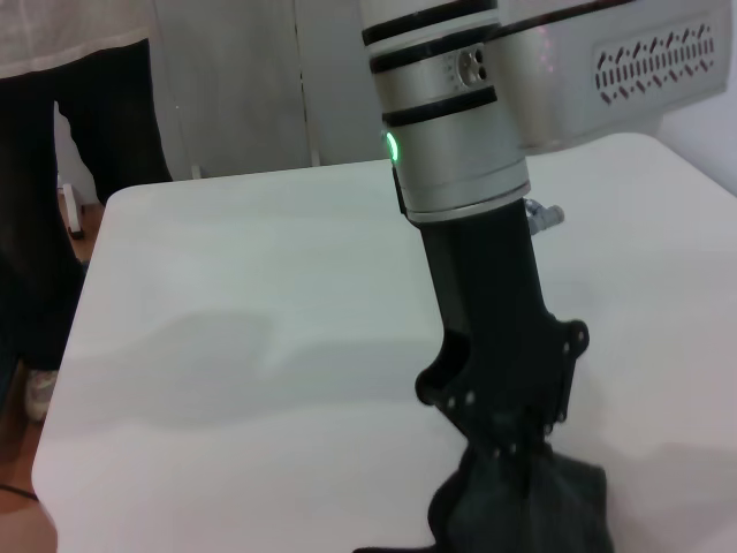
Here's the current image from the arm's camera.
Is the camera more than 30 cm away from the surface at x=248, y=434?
yes

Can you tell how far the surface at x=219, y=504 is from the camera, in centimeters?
About 39.0 cm from the camera.

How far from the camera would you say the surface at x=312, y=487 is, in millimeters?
It's 395 mm away.

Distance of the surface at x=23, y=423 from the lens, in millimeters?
Roughly 1423 mm from the viewpoint.

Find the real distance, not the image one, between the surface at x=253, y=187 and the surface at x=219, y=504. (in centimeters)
Roughly 38.4 cm.

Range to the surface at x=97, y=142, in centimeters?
It's about 132.1 cm away.

